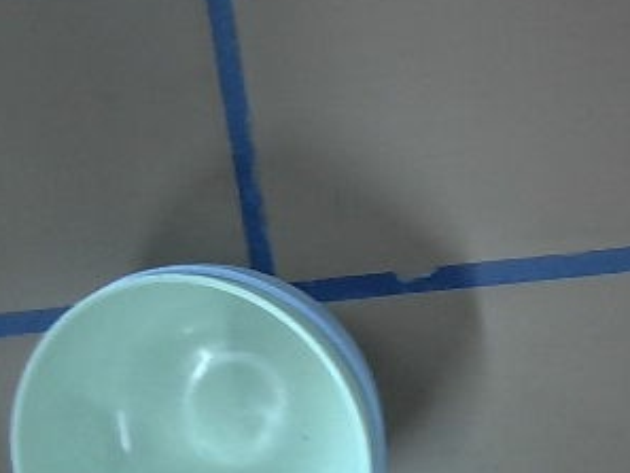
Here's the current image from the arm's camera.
> For this image, determine the depth of the spot at 546,444. Give it in inches. Digits only.
15.5
> For this image, determine the depth of the spot at 62,336. Give it in inches. Digits only.
14.4
> For this image, determine the depth of the spot at 41,58. Give it in inches. Digits only.
16.1
> For this image, determine the depth of the spot at 136,353. Give it in inches. Digits only.
15.8
> For this image, determine the depth of the spot at 92,164. Give it in inches. Digits only.
16.3
> For this image, determine the depth of the spot at 43,391. Give it in inches. Digits only.
14.9
